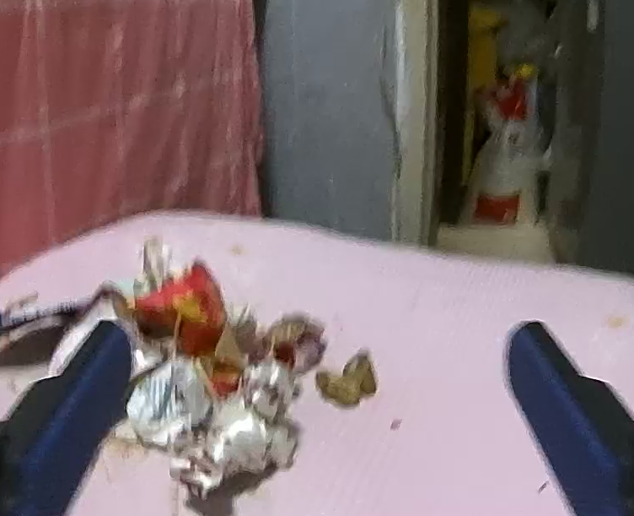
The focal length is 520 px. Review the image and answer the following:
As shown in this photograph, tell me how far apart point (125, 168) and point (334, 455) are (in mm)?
394

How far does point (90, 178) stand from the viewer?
1.492ft

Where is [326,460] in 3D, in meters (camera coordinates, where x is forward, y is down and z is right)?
(0.206, 0.085, 0.004)

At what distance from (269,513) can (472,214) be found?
1595 mm

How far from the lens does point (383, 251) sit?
39.9cm

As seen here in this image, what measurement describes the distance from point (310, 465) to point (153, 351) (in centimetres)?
9.0

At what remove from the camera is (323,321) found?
1.035 feet

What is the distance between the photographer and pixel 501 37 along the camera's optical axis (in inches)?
59.22

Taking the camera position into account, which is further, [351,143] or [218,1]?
[351,143]

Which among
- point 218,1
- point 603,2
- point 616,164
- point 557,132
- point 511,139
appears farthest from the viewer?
point 511,139

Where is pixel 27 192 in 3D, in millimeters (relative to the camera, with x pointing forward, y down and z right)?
(385, -48, -243)

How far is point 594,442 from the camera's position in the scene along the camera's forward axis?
72 mm

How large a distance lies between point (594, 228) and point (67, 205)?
106.0 cm

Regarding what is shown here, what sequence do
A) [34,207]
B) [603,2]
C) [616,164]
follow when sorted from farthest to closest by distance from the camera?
[616,164] > [603,2] > [34,207]

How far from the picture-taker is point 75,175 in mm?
436

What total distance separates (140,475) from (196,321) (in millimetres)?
89

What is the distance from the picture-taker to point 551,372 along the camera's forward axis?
90 millimetres

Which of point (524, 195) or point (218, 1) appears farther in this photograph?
point (524, 195)

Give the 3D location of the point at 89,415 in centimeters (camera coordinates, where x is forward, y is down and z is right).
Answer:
(8.8, 3.1, -4.2)

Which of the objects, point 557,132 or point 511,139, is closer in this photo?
point 557,132

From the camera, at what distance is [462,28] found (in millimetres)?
1414

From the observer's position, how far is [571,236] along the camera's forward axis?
3.921 ft

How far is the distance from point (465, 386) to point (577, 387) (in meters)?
0.17
